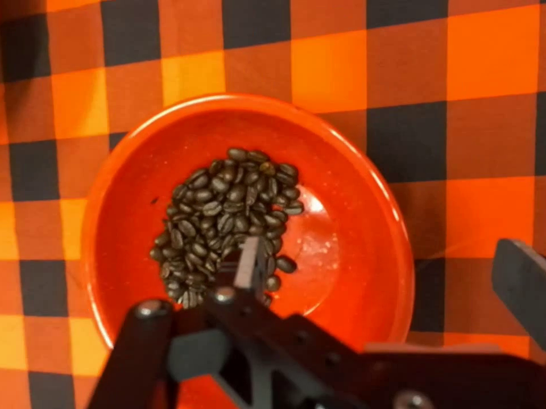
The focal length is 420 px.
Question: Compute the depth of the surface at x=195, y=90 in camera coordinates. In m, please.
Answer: 0.250

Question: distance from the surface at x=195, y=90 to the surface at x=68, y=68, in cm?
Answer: 9.1

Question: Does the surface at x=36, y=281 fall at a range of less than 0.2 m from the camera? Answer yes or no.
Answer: No.

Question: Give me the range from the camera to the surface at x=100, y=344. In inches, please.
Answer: 11.5

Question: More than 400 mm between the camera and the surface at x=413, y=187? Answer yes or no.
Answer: No.

